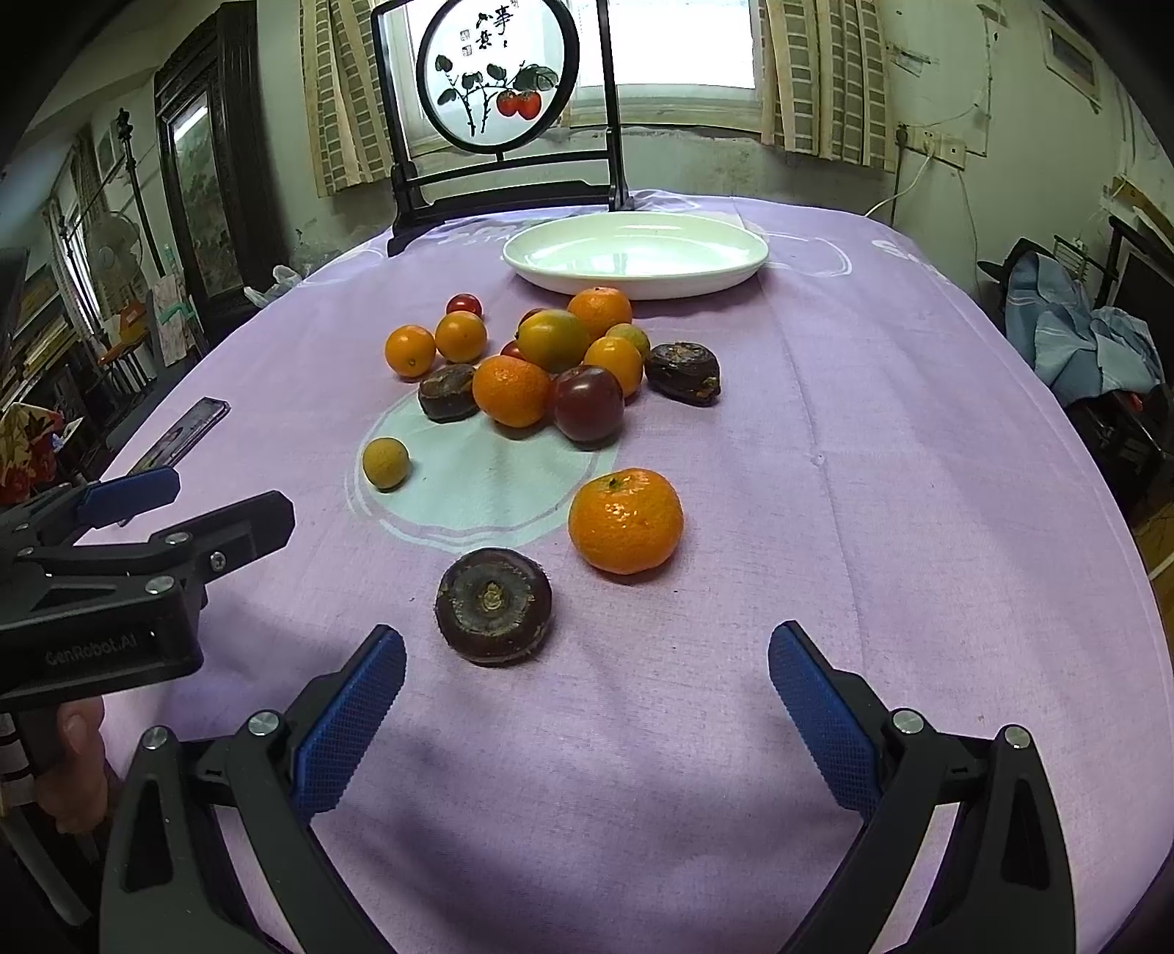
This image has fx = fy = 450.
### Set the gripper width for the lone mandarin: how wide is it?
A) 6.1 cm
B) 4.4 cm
B

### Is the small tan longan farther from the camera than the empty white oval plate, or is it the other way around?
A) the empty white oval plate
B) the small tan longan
A

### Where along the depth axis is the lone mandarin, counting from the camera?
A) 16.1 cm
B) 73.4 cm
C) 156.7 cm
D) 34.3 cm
A

